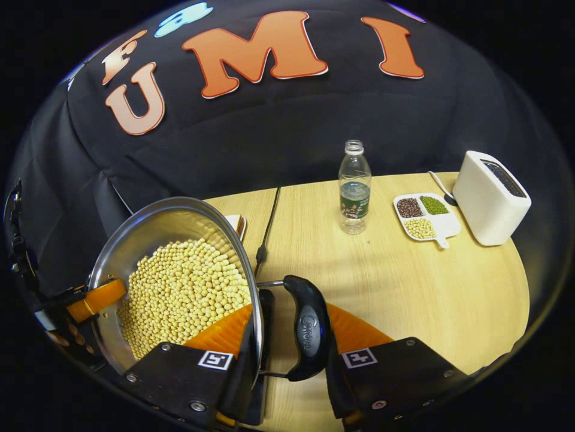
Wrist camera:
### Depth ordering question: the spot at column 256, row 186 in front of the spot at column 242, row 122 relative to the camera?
No

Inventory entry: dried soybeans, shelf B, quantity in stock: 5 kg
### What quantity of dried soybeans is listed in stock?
5 kg

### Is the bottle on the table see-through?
Yes, it is clear.

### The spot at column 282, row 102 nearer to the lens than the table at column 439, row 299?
No

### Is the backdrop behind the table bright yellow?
No, the backdrop behind the table is black.

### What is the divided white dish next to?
The divided white dish is next to the white toaster.

